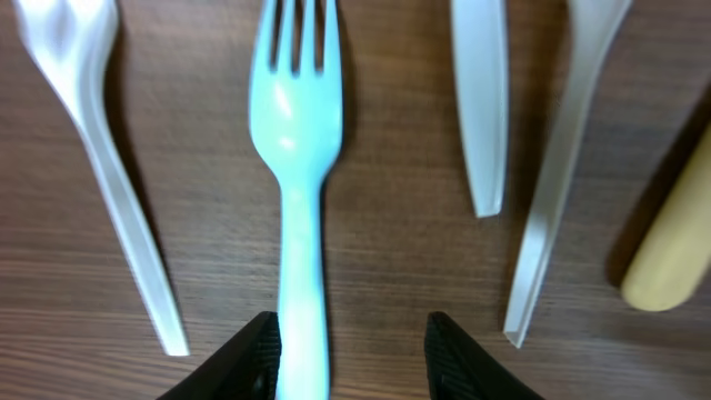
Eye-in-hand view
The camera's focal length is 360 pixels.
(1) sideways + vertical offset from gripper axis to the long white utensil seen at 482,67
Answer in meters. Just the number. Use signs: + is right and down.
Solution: +0.035, -0.062
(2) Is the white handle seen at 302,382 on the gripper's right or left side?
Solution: left
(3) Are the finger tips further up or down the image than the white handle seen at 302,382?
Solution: up
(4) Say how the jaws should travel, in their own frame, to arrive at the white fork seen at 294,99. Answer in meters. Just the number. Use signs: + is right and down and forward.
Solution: -0.016, -0.053, +0.031
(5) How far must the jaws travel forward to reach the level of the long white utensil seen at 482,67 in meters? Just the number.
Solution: 0.032
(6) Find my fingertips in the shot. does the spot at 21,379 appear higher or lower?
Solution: lower
